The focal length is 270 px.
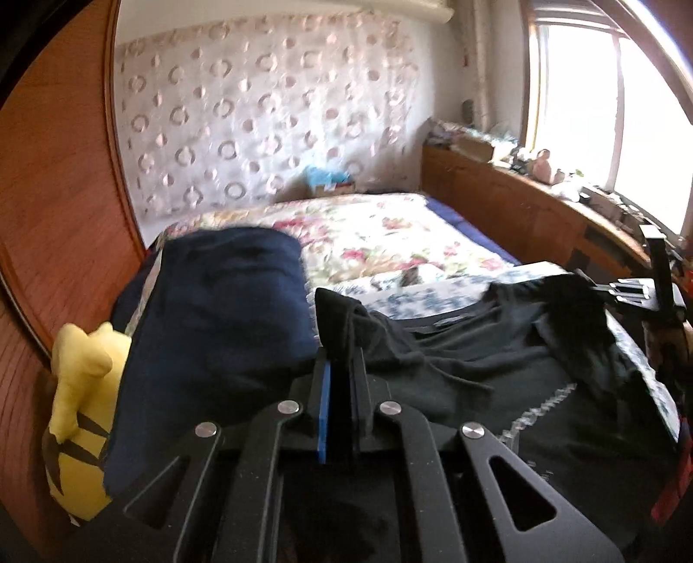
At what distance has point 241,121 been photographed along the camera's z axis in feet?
4.742

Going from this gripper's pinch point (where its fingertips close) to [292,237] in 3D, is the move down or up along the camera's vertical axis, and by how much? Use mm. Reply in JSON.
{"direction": "up", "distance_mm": 93}

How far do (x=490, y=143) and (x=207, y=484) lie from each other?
191.5cm

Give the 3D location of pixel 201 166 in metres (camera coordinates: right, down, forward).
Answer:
(-0.957, -0.860, 1.529)

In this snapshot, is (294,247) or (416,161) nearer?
(294,247)

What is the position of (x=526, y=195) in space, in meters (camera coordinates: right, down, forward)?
(1.064, -0.551, 1.196)

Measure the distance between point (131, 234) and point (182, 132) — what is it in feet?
3.300

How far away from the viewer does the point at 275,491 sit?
0.159ft

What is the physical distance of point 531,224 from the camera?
1.220 m

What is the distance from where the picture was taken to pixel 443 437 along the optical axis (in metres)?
0.066

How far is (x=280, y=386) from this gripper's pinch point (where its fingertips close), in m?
0.053

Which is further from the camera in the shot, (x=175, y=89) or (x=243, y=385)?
(x=175, y=89)

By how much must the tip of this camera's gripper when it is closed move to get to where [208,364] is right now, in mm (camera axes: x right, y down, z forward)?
(-92, 16, 37)

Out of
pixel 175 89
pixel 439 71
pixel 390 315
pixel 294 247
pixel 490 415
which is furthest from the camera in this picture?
pixel 439 71

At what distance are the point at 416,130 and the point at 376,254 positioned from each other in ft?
5.176

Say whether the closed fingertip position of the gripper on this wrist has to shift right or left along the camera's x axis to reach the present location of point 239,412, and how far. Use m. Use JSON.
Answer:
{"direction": "left", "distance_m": 0.062}

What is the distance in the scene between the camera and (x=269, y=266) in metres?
0.229

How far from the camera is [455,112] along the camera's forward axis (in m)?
1.815

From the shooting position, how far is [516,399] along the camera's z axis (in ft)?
0.685

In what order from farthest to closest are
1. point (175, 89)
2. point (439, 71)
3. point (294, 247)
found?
point (439, 71), point (175, 89), point (294, 247)

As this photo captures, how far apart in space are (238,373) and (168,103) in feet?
6.400

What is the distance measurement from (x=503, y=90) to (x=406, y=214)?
1.478 meters

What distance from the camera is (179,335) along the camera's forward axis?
18.2cm

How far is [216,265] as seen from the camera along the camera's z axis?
0.751 ft

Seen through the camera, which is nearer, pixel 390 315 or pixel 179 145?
pixel 390 315

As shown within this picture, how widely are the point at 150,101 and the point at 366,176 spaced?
1.743 meters

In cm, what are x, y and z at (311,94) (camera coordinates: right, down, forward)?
(-20.1, -135.9, 148.0)
